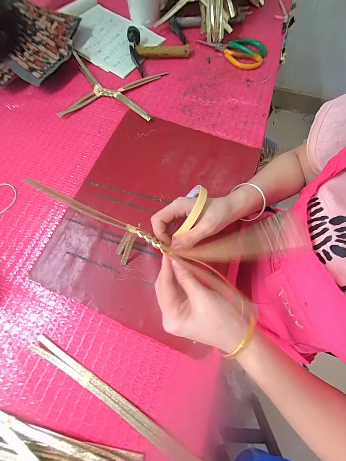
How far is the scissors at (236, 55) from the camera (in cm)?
45.5
